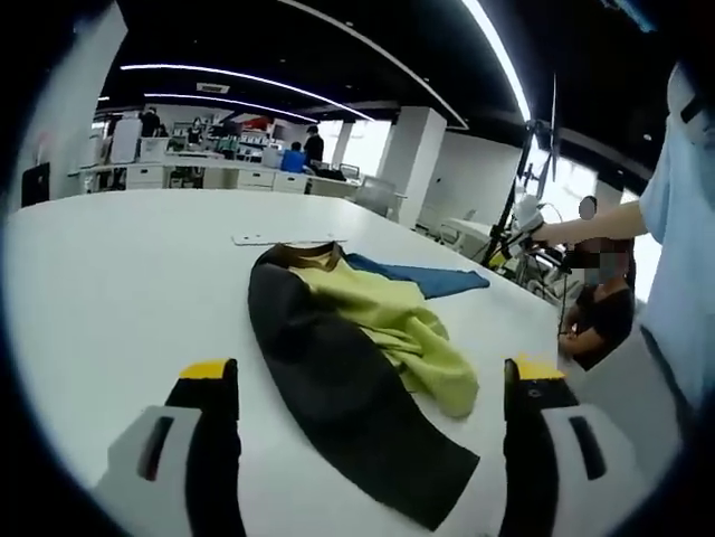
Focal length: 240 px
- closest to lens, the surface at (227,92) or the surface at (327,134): the surface at (227,92)
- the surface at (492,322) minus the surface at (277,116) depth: -5.20 m
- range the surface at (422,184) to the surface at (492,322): 4.51 m
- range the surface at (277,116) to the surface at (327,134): 1.66 m
